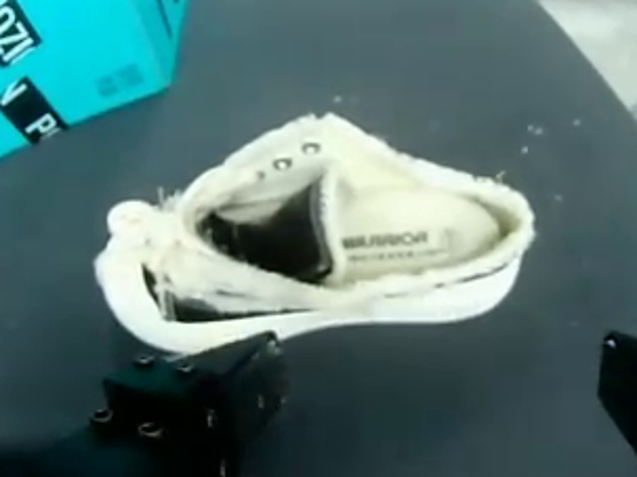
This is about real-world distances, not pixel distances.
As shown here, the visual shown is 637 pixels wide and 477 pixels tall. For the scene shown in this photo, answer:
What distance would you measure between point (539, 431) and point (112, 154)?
1.299 ft

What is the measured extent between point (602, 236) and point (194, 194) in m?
0.262

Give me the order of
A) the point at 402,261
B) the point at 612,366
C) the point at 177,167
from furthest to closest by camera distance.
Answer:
the point at 177,167 > the point at 402,261 > the point at 612,366

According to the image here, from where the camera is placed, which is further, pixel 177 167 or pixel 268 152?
pixel 177 167

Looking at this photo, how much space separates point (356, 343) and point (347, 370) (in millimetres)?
18

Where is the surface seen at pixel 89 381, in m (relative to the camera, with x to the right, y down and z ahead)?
(-0.170, 0.103, 0.277)

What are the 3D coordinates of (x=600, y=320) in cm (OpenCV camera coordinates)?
(17.2, 5.7, 23.5)

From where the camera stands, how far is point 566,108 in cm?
31.9

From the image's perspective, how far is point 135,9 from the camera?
32.1cm

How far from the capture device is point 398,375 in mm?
248

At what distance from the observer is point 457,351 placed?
24.7cm

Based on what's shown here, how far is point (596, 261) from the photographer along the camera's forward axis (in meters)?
0.253

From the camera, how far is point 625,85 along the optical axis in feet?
4.076

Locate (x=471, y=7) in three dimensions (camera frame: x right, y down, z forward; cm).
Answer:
(15.3, -24.5, 40.4)

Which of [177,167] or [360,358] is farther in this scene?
[177,167]

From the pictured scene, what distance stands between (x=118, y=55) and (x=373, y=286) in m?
0.321

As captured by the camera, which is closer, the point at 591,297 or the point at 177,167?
the point at 591,297

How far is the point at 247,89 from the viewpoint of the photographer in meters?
0.384

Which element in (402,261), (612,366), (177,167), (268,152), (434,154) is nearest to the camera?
(612,366)

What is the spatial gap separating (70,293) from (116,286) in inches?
4.07

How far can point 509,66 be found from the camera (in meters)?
0.352

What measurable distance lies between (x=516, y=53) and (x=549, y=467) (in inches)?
13.80

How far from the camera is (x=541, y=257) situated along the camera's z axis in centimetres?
26.3
